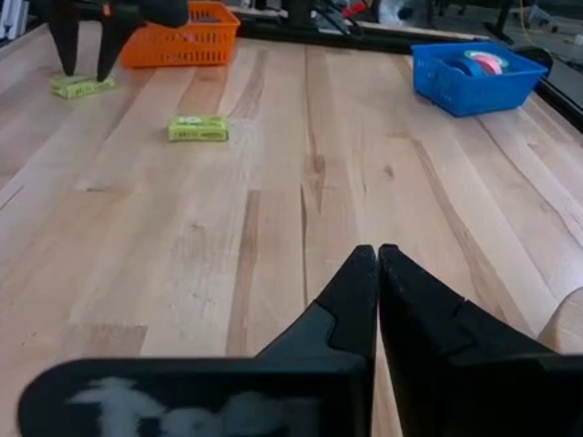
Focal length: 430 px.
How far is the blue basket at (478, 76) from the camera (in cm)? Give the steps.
True span ≈ 16.3 cm
Opposite edges: (413, 82), (543, 75)
Span in the image = √((543 - 413)² + (82 - 75)²) = 130 px
Distance = focal length · true span / span in the image = 430 · 16.3 / 130 = 53.9 cm
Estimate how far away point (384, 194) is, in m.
0.374
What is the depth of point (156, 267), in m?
0.274
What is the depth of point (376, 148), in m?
0.439
